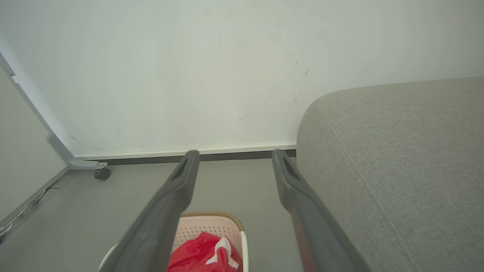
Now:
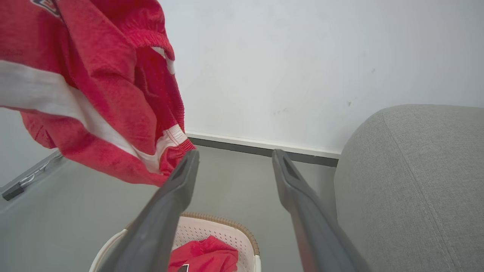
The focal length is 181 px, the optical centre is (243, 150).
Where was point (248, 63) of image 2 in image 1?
[207, 82]
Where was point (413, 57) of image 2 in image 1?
[330, 57]
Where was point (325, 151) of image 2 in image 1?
[287, 144]
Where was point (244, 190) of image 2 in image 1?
[225, 192]
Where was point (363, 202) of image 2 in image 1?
[312, 168]
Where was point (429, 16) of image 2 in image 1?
[333, 26]
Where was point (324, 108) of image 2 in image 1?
[276, 108]
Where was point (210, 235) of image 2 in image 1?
[201, 232]
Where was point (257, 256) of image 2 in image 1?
[242, 232]
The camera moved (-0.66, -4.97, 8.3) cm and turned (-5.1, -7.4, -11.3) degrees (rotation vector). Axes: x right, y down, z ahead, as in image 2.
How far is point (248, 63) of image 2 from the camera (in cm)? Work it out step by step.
In image 1: (207, 82)
Lens distortion: small
Without the rotation = (207, 82) rotated by (5.1, 7.4, 11.3) degrees = (246, 60)
Disparity in y = 60 - 63 = -3 px, too small to triangulate
Estimated depth ≈ 53.3 cm
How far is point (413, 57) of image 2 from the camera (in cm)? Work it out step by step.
In image 1: (330, 57)
Lens distortion: too large to triangulate
Estimated depth ≈ 40.5 cm
